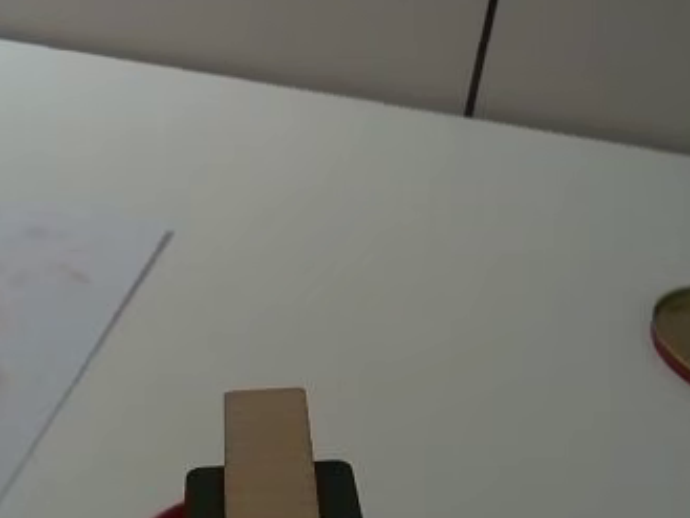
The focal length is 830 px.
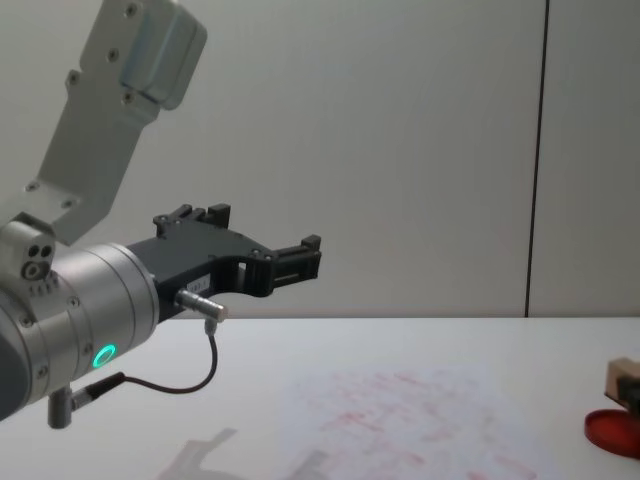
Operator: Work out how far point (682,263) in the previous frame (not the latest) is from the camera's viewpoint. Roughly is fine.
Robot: 36 centimeters
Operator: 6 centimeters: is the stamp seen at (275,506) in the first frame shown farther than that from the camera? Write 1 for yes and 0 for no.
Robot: 1
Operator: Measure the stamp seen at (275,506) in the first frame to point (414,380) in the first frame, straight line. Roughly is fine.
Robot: 14 centimeters
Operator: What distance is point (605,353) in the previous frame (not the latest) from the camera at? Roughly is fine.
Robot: 30 centimeters
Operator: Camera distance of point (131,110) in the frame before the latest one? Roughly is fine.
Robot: 40 centimeters
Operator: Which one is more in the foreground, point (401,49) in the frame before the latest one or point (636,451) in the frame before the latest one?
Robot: point (636,451) in the frame before the latest one
